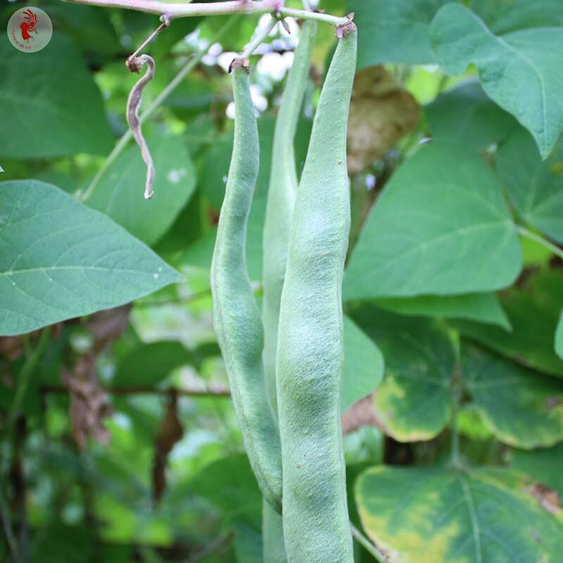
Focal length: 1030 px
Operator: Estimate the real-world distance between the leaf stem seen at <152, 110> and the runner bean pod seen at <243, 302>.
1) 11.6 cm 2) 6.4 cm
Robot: 1
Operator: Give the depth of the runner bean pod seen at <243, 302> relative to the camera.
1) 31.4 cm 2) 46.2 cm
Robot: 1
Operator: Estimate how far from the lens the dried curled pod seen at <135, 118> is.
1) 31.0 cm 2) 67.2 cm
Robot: 1
